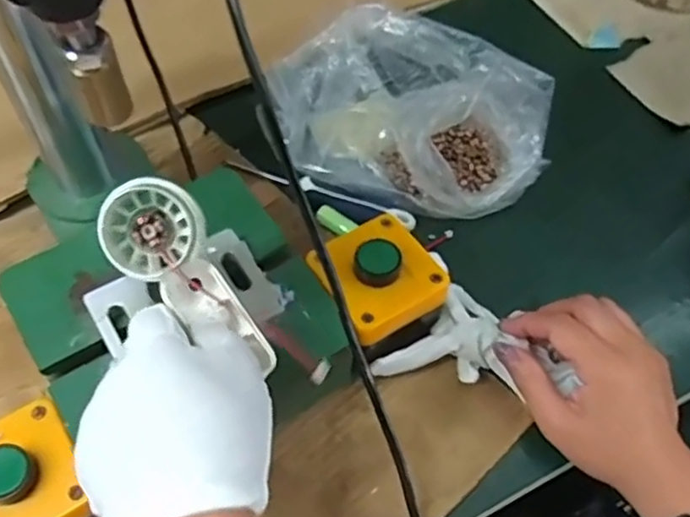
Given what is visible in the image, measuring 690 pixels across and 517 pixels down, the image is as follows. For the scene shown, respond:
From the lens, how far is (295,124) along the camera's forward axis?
20.04 inches

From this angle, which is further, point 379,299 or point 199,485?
point 379,299

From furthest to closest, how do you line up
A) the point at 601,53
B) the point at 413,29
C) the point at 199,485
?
1. the point at 601,53
2. the point at 413,29
3. the point at 199,485

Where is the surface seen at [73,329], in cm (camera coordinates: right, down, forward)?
(-15.8, 4.2, 37.4)

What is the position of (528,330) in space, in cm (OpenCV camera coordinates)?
(11.4, 4.6, 40.5)

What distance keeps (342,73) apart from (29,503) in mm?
383

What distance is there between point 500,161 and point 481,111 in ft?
0.136

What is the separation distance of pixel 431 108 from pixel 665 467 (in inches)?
10.71

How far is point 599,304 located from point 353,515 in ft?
0.648

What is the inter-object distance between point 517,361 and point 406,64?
26.5 cm

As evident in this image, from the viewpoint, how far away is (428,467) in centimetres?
38.5

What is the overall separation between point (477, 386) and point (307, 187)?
189mm

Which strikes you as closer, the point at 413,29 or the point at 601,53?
the point at 413,29

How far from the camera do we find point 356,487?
380mm

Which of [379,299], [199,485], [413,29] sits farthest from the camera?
[413,29]

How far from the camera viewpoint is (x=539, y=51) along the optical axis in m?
0.625

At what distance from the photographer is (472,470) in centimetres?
39.3

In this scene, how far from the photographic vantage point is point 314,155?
514 millimetres

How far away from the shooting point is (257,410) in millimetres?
280

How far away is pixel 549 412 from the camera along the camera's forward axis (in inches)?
15.14

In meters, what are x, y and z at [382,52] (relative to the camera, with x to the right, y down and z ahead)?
(0.029, -0.160, 0.538)

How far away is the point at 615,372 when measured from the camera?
1.205 ft
